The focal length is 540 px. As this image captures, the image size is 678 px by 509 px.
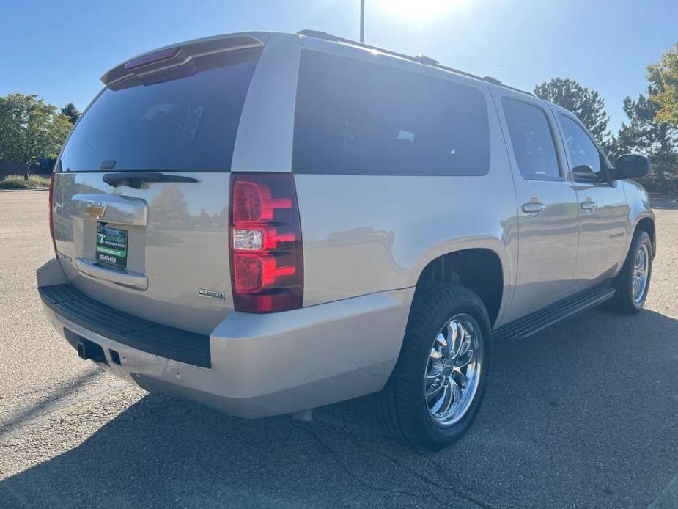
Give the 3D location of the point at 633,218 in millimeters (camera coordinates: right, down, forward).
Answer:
(2710, -327, 4969)

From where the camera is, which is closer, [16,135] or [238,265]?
[238,265]

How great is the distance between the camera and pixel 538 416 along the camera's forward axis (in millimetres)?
3209

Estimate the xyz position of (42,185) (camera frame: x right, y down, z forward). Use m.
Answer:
(-23.25, -5.38, 42.41)

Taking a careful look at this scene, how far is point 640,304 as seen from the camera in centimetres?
549

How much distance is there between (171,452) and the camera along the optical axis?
9.07 feet

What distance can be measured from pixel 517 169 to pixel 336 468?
2065 mm

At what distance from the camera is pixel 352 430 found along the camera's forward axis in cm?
301

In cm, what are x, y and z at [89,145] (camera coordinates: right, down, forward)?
(-137, -59, 295)

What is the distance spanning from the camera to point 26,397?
337 cm

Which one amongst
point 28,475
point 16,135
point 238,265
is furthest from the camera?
point 16,135

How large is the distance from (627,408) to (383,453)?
63.9 inches

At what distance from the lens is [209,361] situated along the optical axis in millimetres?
2066

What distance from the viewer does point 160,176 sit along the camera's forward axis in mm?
2266

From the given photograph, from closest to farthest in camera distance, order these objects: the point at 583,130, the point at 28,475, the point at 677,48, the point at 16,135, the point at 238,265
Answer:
the point at 238,265 → the point at 28,475 → the point at 583,130 → the point at 677,48 → the point at 16,135

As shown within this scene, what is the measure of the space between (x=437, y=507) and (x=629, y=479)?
98cm

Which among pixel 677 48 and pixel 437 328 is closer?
pixel 437 328

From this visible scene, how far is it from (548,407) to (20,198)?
2723 centimetres

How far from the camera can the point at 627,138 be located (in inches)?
1549

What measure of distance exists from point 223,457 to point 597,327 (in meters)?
3.74

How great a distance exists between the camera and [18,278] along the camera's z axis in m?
6.61

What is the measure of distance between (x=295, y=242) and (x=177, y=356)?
0.66 metres

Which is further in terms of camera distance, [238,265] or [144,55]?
[144,55]
